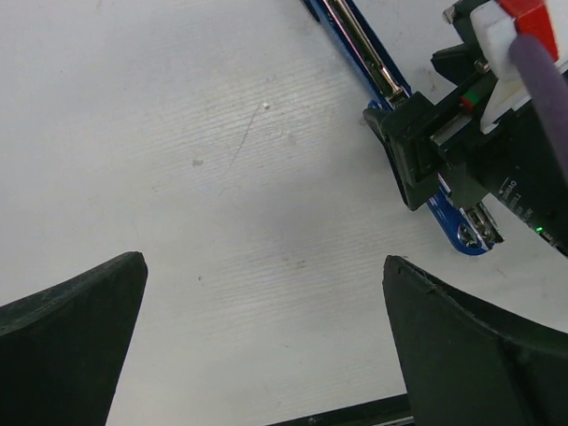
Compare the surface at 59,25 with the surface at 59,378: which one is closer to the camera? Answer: the surface at 59,378
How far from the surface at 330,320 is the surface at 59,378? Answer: around 28.0 centimeters
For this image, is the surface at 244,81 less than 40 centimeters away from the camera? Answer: yes
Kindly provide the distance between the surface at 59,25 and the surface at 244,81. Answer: around 15.3 centimeters
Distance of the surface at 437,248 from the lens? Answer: around 33.8 centimeters
